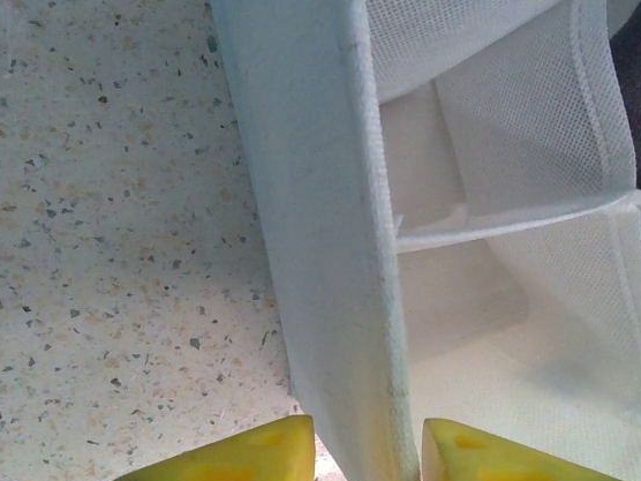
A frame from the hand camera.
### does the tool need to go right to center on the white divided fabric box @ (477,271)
Yep.

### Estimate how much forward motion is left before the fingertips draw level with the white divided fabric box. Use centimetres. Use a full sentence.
To be level with the white divided fabric box, the gripper must still advance 11.7 cm.

